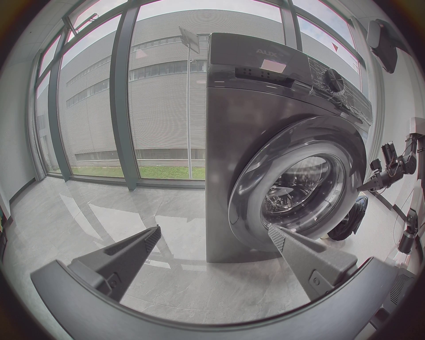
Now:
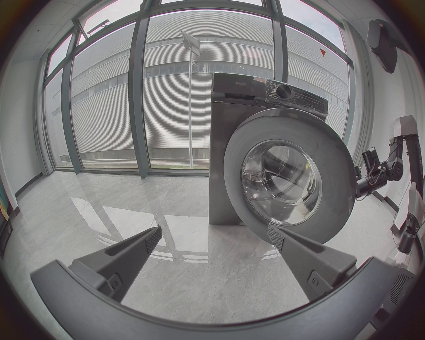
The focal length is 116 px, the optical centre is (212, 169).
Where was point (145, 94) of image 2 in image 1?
[131, 91]
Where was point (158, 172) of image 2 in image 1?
[148, 184]
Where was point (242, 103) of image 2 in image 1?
[270, 91]
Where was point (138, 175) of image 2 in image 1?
[126, 187]
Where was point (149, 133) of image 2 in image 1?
[136, 138]
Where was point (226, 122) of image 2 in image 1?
[237, 129]
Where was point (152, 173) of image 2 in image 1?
[141, 184]
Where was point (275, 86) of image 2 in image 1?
[321, 70]
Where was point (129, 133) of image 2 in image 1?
[114, 138]
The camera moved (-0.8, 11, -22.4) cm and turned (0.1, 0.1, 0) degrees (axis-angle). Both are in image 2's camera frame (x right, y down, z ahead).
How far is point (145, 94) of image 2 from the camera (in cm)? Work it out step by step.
Same point in image 1: (131, 91)
Lens distortion: too large to triangulate
Depth: about 98.5 cm
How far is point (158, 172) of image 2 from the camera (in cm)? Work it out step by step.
Same point in image 1: (148, 184)
Lens distortion: too large to triangulate
Depth: about 130.5 cm
